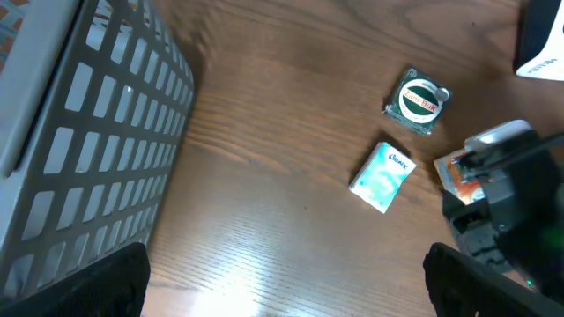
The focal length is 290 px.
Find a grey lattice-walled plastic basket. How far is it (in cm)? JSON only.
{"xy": [97, 82], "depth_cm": 16.9}
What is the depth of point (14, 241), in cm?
13.9
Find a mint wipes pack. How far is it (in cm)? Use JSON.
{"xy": [386, 170], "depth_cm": 34.7}
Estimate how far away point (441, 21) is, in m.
0.387
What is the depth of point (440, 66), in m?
0.384
